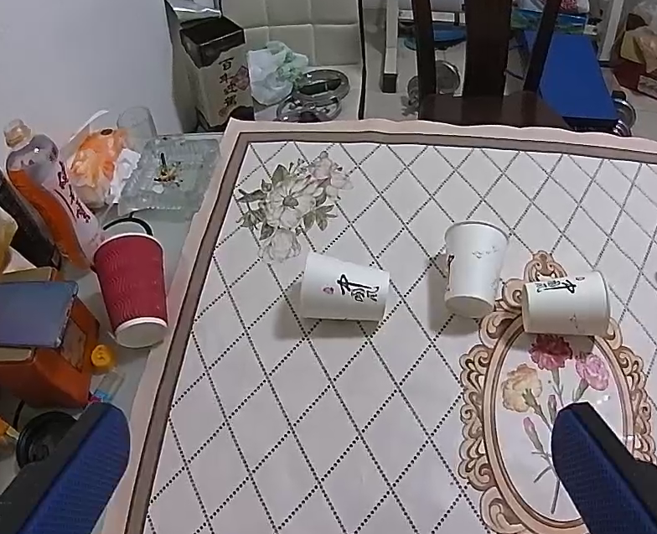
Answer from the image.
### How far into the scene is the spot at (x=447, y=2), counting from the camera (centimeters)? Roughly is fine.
Approximately 224 cm.

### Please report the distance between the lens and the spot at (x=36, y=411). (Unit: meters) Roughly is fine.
The spot at (x=36, y=411) sits about 0.53 m away.

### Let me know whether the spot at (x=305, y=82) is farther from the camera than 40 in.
Yes

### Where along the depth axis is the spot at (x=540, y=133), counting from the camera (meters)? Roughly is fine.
I'd say 0.73 m.

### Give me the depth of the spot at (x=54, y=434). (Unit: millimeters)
It's 503 mm away.

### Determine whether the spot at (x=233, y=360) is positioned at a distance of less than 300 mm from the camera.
No

